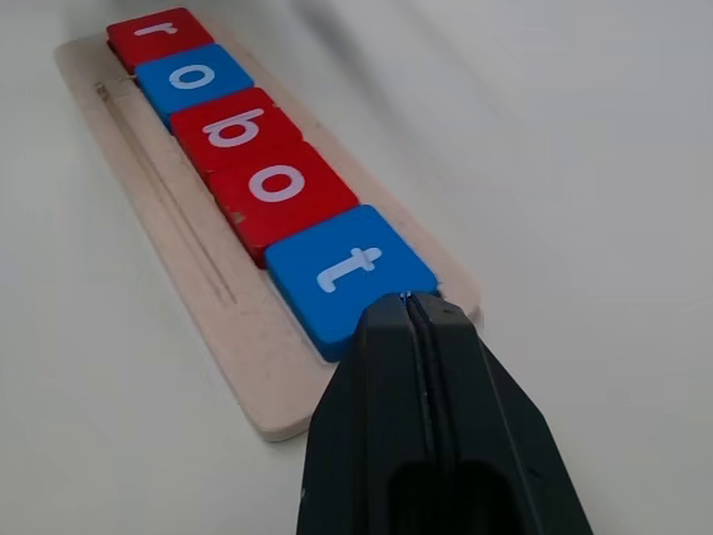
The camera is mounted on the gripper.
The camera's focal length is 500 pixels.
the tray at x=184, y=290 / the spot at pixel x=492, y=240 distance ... 8.3 cm.
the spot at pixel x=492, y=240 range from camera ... 14.0 cm.
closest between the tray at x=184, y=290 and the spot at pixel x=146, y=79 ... The tray at x=184, y=290.
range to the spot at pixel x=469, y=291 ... 12.5 cm.
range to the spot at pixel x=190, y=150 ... 14.6 cm.
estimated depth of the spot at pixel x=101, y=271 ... 13.4 cm.
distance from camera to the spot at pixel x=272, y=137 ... 14.9 cm.
